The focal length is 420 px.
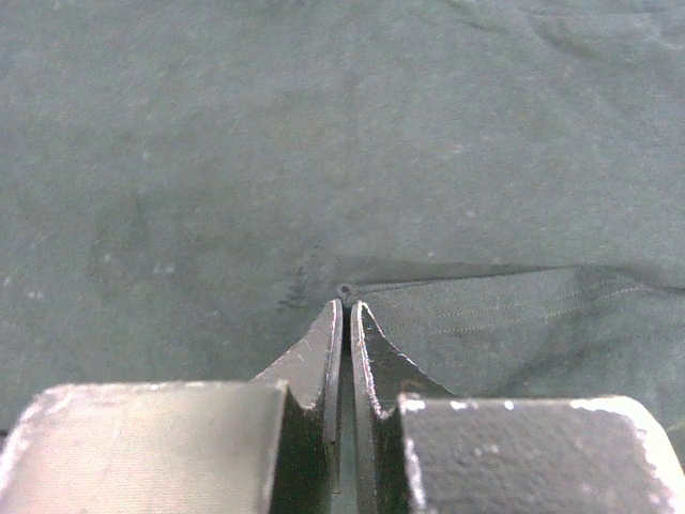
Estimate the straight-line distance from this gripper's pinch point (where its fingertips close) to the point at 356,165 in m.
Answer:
0.07

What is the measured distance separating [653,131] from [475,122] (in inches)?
3.41

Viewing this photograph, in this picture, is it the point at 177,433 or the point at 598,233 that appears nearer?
the point at 177,433

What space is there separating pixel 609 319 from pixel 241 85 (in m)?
0.20

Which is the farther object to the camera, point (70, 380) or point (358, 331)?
point (70, 380)

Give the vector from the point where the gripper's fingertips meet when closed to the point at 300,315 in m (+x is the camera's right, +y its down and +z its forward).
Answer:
(-0.021, 0.005, 0.034)

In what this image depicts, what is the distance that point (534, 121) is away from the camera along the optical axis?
187 mm

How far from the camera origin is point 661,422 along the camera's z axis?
0.664 ft

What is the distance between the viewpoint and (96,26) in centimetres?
16.3

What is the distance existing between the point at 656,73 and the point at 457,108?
9.7 cm

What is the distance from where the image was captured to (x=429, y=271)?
188mm

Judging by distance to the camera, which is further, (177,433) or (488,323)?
(488,323)

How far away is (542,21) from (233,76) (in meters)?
0.14

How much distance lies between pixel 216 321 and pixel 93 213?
66 mm

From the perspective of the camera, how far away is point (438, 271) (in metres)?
0.19

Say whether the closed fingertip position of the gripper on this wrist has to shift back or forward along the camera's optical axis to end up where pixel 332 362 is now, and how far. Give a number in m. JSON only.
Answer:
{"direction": "back", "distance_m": 0.053}

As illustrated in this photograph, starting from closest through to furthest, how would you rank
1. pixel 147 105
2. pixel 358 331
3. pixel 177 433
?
1. pixel 177 433
2. pixel 358 331
3. pixel 147 105

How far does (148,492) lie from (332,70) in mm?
175

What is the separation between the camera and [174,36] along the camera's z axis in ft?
0.55

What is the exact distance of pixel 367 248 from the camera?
0.18 m

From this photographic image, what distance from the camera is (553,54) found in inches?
7.26

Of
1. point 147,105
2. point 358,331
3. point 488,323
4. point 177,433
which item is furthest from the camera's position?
point 488,323

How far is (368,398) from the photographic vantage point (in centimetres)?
7.4

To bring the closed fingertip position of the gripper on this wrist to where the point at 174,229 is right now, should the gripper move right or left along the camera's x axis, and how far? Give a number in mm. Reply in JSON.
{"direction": "left", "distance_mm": 72}

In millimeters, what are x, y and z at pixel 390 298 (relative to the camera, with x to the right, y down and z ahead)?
(17, 15, 187)

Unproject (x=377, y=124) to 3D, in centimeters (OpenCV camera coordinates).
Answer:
(1.1, -5.9, 17.9)

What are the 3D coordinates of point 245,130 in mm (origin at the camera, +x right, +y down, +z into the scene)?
(-44, -55, 173)
